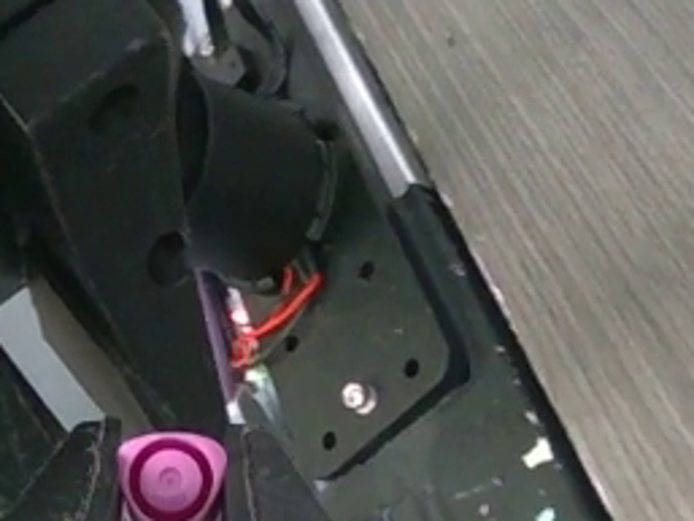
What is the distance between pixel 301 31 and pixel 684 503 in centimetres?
22.5

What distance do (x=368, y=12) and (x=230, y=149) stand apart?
0.268 ft

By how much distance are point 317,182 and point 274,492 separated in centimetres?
29.2

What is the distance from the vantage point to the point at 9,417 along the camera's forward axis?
16.7 centimetres

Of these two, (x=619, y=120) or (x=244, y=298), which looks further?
(x=244, y=298)

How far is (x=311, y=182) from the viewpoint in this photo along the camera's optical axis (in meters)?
0.400

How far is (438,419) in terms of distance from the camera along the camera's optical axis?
35.5 centimetres

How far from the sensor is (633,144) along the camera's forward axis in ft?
1.079

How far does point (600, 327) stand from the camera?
0.324 m

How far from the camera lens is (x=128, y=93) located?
6.02 inches

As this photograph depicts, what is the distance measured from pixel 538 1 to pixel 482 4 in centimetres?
2.3

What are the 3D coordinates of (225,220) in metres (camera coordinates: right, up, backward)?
(-0.040, 0.013, -0.380)

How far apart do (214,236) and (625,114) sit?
0.132 meters

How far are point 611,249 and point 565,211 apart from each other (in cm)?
2.0

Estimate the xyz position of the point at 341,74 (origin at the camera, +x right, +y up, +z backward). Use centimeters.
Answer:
(-0.3, 6.5, -41.9)

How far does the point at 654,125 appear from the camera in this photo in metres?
0.326

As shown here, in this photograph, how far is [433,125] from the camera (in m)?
0.384

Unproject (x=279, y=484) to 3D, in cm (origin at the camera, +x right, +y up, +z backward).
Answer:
(-0.7, -2.3, -11.9)

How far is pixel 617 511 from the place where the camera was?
1.010 feet
